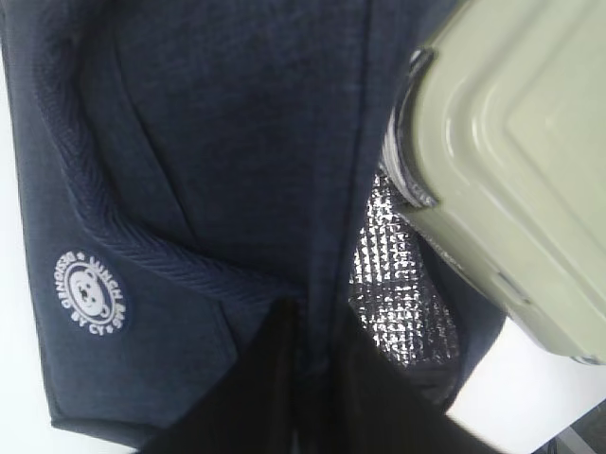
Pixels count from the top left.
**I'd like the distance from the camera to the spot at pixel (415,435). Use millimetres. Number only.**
65

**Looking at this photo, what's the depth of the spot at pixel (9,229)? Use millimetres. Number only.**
312

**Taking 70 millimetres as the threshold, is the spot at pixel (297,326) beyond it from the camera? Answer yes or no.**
Yes

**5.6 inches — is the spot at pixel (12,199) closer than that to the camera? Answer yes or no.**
No

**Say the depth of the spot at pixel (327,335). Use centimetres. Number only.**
10

